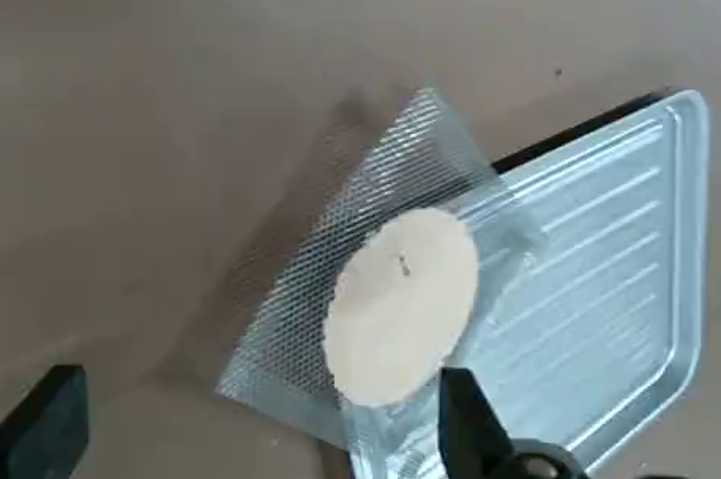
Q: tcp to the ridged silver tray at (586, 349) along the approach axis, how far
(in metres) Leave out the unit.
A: 0.176
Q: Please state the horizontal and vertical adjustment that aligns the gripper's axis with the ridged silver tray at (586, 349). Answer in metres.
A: right: 0.164, down: 0.065
